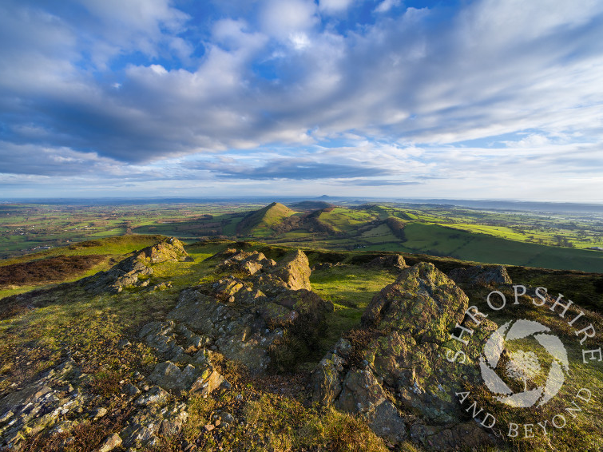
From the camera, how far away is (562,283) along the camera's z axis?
33316 mm

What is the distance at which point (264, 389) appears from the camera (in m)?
10.1

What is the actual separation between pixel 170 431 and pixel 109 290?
1819 cm

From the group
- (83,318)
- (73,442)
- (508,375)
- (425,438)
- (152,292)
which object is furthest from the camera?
(152,292)

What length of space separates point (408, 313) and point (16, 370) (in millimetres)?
18699

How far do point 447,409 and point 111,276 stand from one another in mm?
29473

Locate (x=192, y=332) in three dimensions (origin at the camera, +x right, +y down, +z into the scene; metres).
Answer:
(-6.27, 6.18, 13.23)

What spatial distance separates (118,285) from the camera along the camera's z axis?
20979mm

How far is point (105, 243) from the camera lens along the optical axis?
71774 mm

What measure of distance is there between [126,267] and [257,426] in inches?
1078

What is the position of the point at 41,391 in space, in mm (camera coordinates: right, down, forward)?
(-9644, 6214, 8475)

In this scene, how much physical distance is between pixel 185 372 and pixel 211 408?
2.26 metres

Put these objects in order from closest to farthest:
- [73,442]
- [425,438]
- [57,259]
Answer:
1. [73,442]
2. [425,438]
3. [57,259]

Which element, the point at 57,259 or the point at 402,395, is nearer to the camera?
the point at 402,395

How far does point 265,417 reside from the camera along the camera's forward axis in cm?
865

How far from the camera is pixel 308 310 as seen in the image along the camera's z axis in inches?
609

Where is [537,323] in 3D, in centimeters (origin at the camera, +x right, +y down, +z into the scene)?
(1683, 711, 1706)

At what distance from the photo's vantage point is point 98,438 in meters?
7.10

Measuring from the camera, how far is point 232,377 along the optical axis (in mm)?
10557

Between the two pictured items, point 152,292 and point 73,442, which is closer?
point 73,442

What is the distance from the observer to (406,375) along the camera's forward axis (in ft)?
33.7

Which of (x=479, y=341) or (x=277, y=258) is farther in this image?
(x=277, y=258)

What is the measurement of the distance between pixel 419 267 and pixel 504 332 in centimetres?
619
